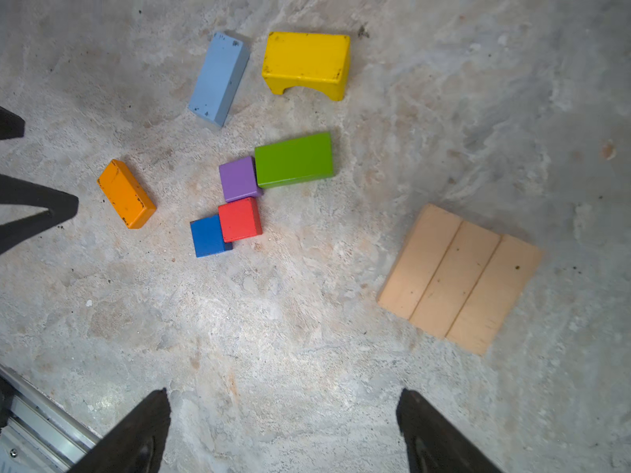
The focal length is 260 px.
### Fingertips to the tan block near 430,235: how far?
15.0 centimetres

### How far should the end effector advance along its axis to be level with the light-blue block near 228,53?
19.6 centimetres

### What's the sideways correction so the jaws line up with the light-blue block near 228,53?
Left by 4.0 centimetres

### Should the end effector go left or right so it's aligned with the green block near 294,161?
Right

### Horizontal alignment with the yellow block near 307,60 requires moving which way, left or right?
Right

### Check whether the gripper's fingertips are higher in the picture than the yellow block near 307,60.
No

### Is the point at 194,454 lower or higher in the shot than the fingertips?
Lower

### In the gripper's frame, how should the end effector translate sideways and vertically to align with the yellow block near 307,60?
Right by 2.0 centimetres, up by 11.7 centimetres

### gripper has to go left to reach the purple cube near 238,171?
Yes

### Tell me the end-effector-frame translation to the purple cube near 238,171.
Left by 3.3 centimetres, up by 4.7 centimetres, forward by 16.0 centimetres

